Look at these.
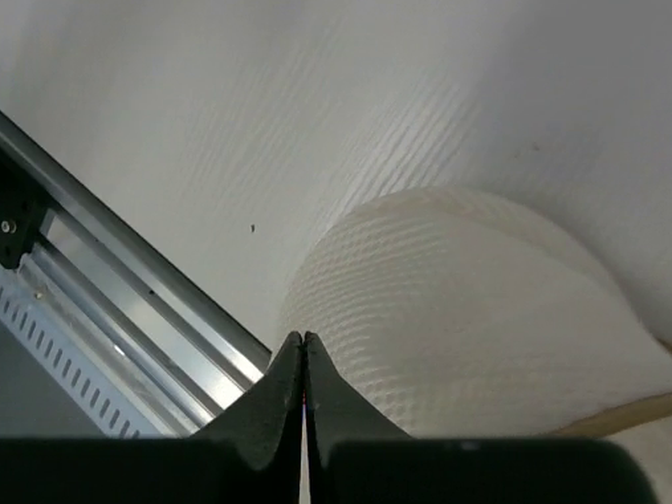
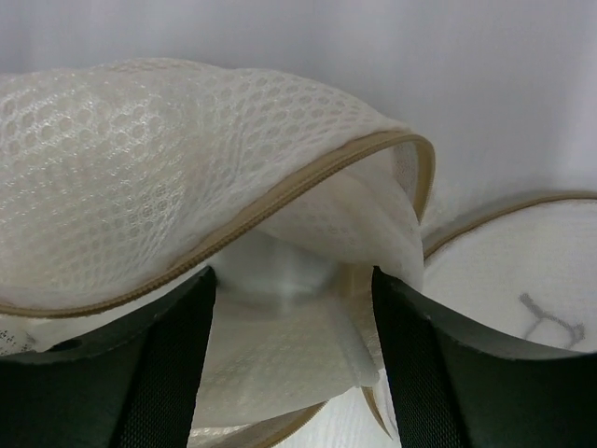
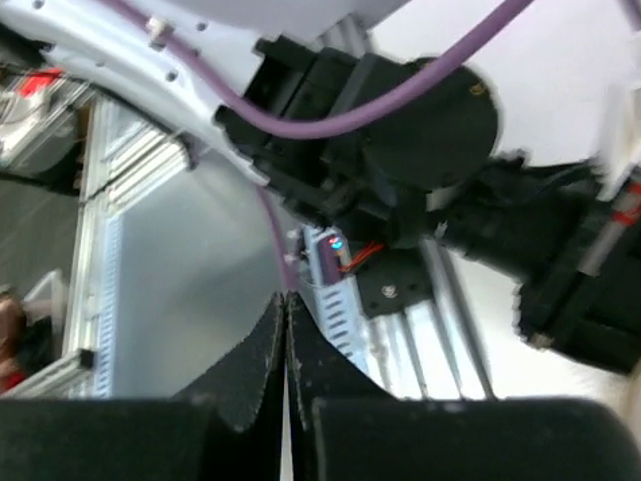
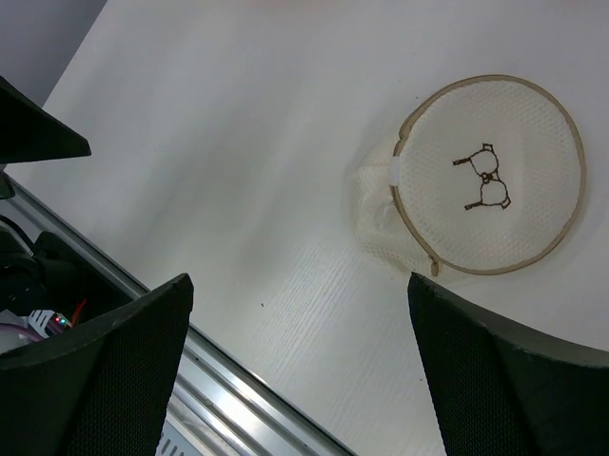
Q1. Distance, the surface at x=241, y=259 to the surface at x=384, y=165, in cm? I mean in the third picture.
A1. Approximately 42.7 cm.

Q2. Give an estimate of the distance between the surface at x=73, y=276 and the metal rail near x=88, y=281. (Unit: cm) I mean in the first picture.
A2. Just about 1.5 cm.

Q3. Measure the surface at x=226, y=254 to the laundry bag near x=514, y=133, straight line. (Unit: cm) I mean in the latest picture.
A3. That's roughly 31.2 cm.

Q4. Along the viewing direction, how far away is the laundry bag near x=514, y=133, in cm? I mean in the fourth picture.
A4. Around 30.4 cm.

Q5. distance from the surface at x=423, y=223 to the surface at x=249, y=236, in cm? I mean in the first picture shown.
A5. Around 12.4 cm.

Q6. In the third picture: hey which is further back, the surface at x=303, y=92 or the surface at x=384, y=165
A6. I'd go with the surface at x=303, y=92.

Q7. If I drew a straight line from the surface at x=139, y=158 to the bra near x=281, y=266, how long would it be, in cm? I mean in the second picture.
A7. It comes to 7.0 cm.

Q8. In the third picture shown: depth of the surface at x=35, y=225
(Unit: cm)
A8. Looks like 317.8 cm.

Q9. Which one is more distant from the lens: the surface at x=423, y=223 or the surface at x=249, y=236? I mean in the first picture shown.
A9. The surface at x=249, y=236 sits farther back.

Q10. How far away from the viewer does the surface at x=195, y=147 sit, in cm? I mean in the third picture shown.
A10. 77.7 cm, roughly.

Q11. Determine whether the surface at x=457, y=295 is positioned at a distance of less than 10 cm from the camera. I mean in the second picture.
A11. no

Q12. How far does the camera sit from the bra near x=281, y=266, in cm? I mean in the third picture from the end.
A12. 15.2 cm or so.

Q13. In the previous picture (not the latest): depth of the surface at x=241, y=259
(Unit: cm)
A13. About 62.4 cm.

